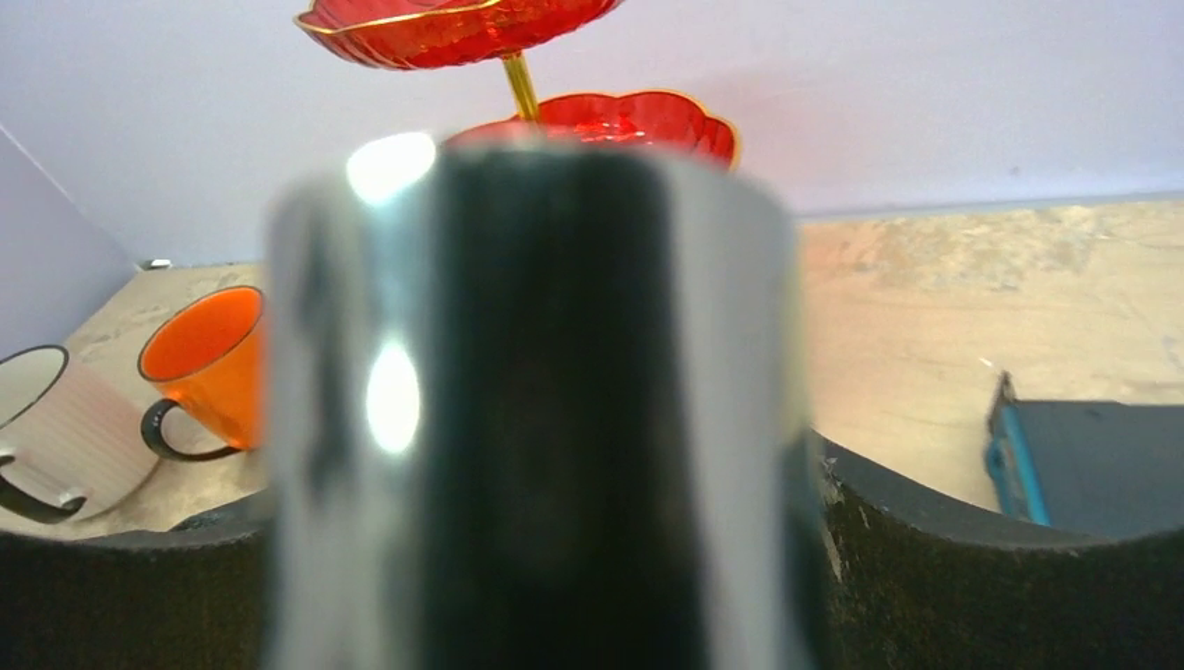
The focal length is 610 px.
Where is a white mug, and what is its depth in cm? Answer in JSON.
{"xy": [76, 459], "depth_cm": 39.2}
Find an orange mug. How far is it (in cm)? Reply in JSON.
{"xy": [183, 352], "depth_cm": 42.0}
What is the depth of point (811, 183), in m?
0.48
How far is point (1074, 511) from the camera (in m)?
0.24
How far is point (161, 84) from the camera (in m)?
0.54
